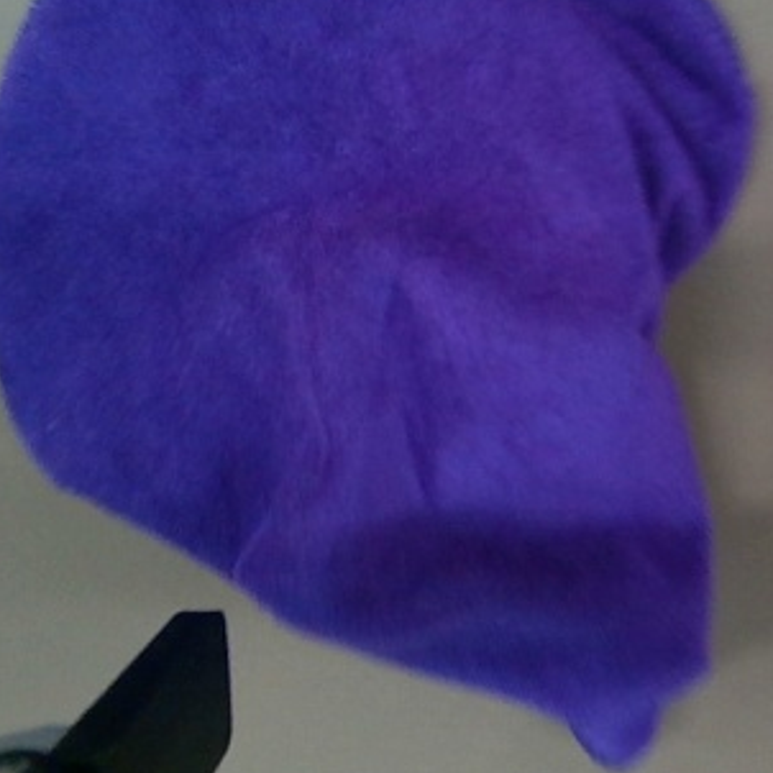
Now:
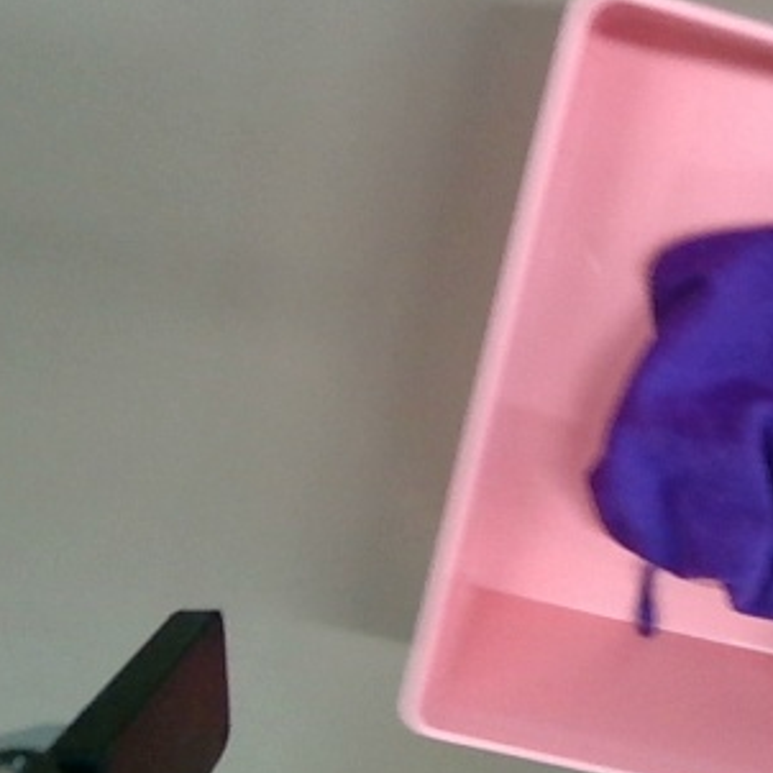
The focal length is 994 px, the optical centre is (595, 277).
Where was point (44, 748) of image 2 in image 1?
on the gripper
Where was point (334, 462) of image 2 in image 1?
out of view
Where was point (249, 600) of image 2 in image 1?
out of view
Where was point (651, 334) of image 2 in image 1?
out of view
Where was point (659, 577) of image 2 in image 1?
out of view
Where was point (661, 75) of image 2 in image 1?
out of view
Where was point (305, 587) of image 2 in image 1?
out of view
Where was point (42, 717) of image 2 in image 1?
out of view
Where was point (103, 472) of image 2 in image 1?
out of view
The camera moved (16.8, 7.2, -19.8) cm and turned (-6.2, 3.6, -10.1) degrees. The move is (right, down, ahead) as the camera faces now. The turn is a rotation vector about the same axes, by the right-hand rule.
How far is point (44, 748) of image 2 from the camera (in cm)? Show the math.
Match in image 1: it moves with the camera, so can't triangulate
Depth ~ 11.2 cm
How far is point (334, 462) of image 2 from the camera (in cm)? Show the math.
Match in image 1: out of view, so can't triangulate
Depth ~ 49.9 cm
